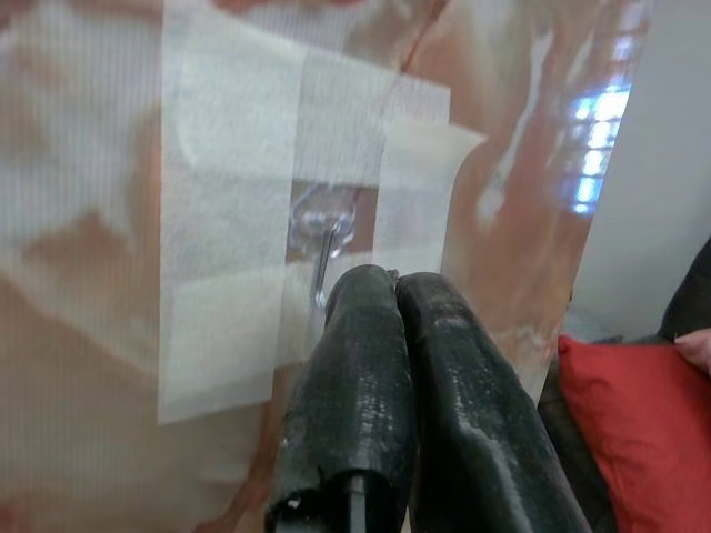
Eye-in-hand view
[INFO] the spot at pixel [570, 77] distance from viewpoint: 187 mm
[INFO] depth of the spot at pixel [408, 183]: 144 mm
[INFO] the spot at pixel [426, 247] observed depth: 160 mm
